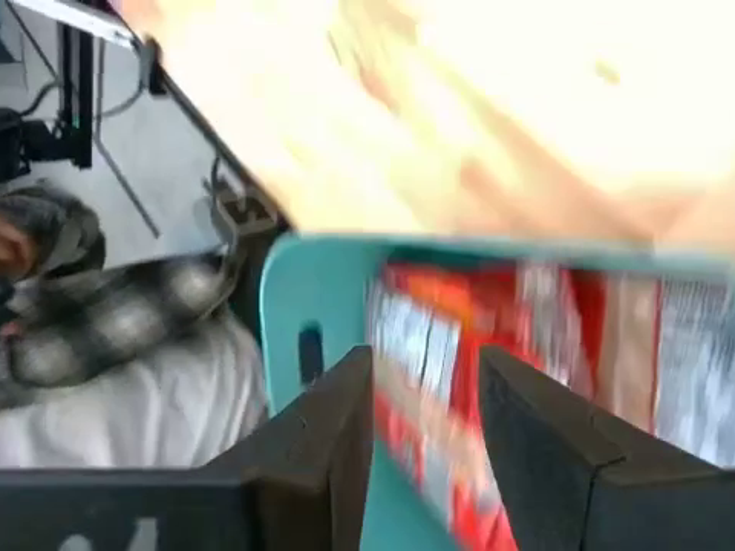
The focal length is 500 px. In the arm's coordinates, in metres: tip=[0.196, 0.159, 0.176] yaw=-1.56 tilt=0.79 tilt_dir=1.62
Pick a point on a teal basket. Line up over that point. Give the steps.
Teal basket: at (320, 267)
Where the gripper would land: (688, 211)
Error right in the image ≈ -0.165 m
Error up in the image ≈ -0.048 m
Image right, in the arm's axes = (cos(yaw), sin(yaw)) = (cos(-1.56), sin(-1.56)) = (0.011, -1.000)
Image up, in the arm's axes = (-sin(yaw), cos(yaw)) = (1.000, 0.011)
Move = error right · image right + error up · image up = -0.165 · (0.011, -1.000) + (-0.048) · (1.000, 0.011) = (-0.050, 0.164) m
New position = tip + move = (0.196, 0.159) + (-0.050, 0.164) = (0.146, 0.323) m
Length of the move = √((-0.050)² + 0.164²) = 0.171 m
Lined up already (within 0.02 m)? 0.171 ≥ 0.02, so no
